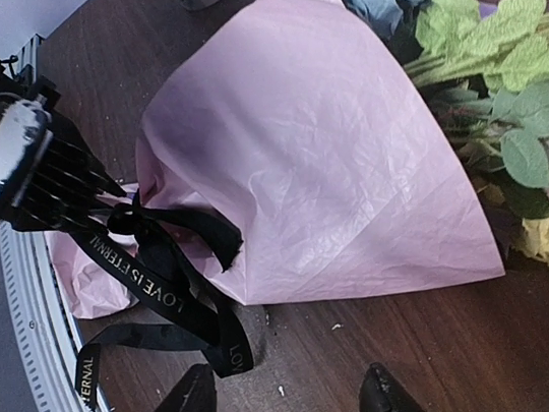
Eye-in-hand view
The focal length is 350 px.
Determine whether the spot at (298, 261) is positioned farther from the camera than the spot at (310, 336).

no

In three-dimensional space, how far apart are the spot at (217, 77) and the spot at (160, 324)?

They're about 22.1cm apart.

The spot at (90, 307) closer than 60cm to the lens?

yes

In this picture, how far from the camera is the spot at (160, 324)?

That's 29.2cm.

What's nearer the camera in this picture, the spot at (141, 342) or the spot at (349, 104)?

The spot at (349, 104), I think.

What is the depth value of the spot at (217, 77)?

I'd say 19.2cm.

